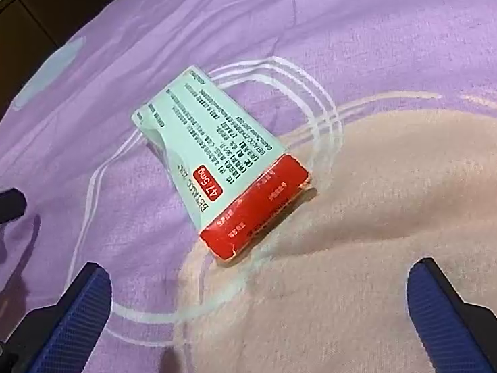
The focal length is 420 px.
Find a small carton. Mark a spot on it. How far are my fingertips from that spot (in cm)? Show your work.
Where the fingertips would meet: pixel (264, 268), depth ≈ 12.9 cm
Small carton: pixel (225, 176), depth ≈ 15.1 cm
Ahead = object depth − fingertip depth = 15.1 − 12.9 = 2.2 cm
Right of the fingertips ≈ -1.4 cm
Down from the fingertips ≈ -2.8 cm
Straight-line distance = √(ahead² + right² + down²) = √(2.2² + (-1.4)² + (-2.8)²) = 3.8 cm
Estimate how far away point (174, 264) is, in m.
0.163
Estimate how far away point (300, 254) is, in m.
0.136
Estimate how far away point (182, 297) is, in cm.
15.0
